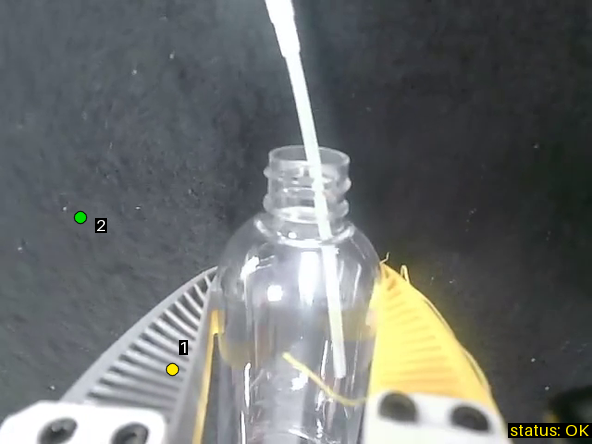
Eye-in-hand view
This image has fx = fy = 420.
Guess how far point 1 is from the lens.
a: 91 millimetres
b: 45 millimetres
a
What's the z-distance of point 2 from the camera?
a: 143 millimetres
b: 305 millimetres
a
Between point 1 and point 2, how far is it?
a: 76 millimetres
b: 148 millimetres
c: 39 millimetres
a
